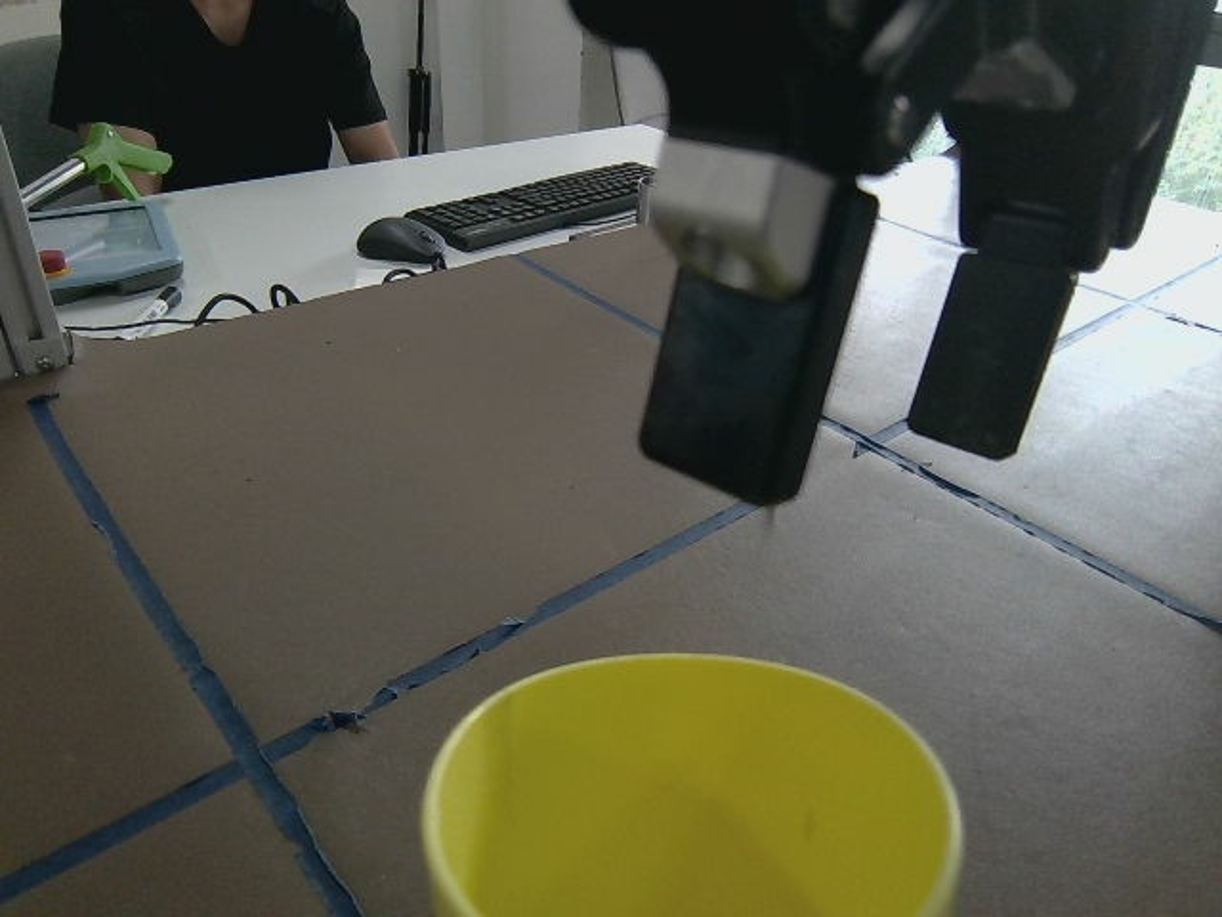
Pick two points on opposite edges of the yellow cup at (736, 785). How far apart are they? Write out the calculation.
Actual size ≈ 7.9 cm
Opposite edges: (428, 785), (949, 785)
Size in the image = 949 - 428 = 521 px
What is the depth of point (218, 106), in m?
1.337
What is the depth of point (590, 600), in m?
0.429
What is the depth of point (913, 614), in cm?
43.1
